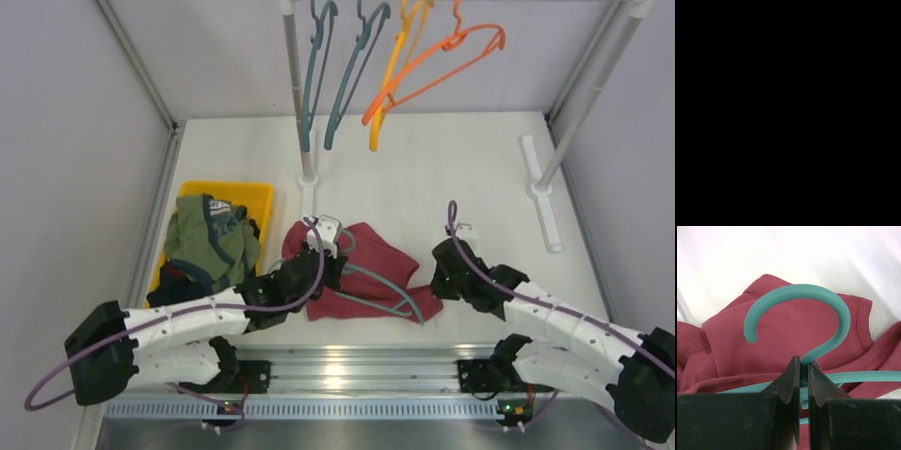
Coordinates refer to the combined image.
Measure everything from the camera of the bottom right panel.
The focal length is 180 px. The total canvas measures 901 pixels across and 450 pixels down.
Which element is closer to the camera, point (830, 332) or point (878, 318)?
point (830, 332)

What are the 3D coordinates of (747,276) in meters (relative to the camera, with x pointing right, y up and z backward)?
(-0.068, 0.103, -0.308)

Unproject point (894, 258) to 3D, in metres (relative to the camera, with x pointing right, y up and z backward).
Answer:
(0.205, 0.155, -0.338)

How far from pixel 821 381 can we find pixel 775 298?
0.047 meters

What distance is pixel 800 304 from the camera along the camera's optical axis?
269 millimetres

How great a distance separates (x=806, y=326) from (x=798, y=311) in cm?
2.5

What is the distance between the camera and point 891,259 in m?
0.337

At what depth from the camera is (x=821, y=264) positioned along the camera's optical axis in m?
0.323

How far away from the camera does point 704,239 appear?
12.74 inches

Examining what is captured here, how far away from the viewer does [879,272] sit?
327 mm

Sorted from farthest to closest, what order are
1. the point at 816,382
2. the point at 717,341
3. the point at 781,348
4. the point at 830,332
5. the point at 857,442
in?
the point at 830,332, the point at 781,348, the point at 717,341, the point at 816,382, the point at 857,442

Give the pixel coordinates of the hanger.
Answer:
[792, 289]

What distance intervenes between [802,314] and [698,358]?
15.0cm

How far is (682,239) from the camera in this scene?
321 mm

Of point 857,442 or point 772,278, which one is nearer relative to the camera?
point 857,442

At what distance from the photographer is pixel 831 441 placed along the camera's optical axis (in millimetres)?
30

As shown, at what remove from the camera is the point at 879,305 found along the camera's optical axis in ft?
1.006

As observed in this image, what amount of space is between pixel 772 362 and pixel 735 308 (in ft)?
0.282
